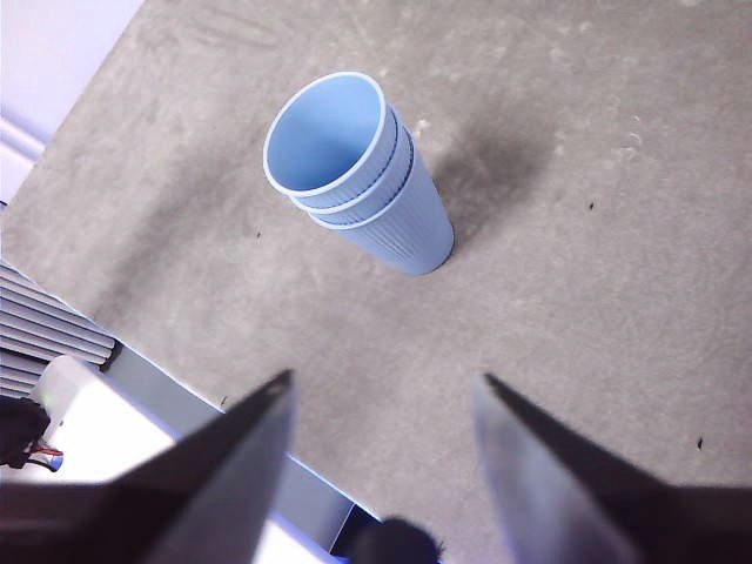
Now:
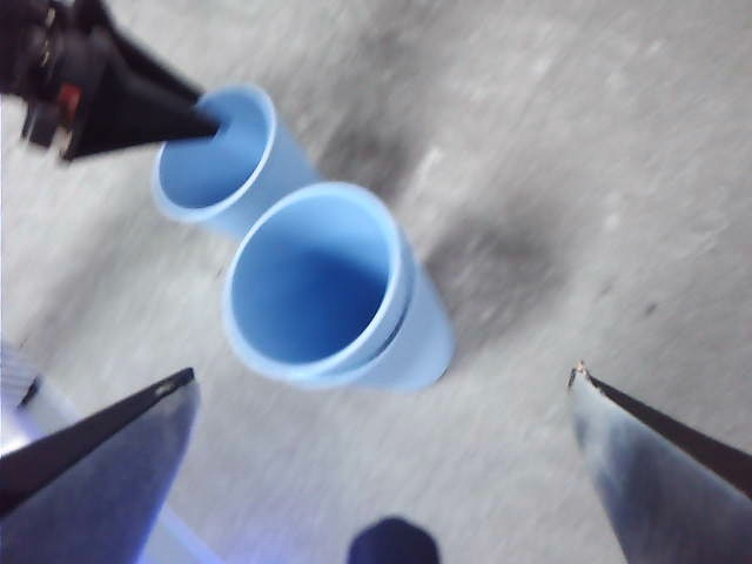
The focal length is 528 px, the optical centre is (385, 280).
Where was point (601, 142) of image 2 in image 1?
[547, 97]
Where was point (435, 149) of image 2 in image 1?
[422, 121]
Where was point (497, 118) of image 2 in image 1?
[470, 91]
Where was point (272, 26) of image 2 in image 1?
[289, 49]
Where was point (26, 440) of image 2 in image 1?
[104, 386]
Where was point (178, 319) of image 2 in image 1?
[227, 273]
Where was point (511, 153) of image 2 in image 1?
[482, 114]
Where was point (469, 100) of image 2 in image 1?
[448, 82]
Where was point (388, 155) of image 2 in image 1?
hidden
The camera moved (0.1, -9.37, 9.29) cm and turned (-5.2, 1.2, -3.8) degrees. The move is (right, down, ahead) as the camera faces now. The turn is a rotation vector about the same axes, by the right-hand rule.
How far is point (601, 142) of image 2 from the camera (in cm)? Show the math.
Same point in image 1: (547, 97)
Lens distortion: small
Corrected for the turn = (547, 97) rotated by (5.2, -1.2, 3.8) degrees = (554, 54)
Disparity in y = 54 − 142 = -88 px
Pixels from centre = 54 − 280 = -226 px
Depth = (focal length × move down − pixels from centre × move ahead) ÷ disparity = (528 × (-9.37) − (-226) × 9.29) ÷ (-88) = (-4947.36 − (-2099.54)) ÷ (-88) = -2847.82 ÷ (-88) = 32.4 cm
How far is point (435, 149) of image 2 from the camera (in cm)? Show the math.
Same point in image 1: (422, 121)
Lens distortion: small
Corrected for the turn = (422, 121) rotated by (5.2, -1.2, 3.8) degrees = (424, 70)
Disparity in y = 70 − 149 = -79 px
Pixels from centre = 70 − 280 = -210 px
Depth = (focal length × move down − pixels from centre × move ahead) ÷ disparity = (528 × (-9.37) − (-210) × 9.29) ÷ (-79) = (-4947.36 − (-1950.9)) ÷ (-79) = -2996.46 ÷ (-79) = 37.9 cm
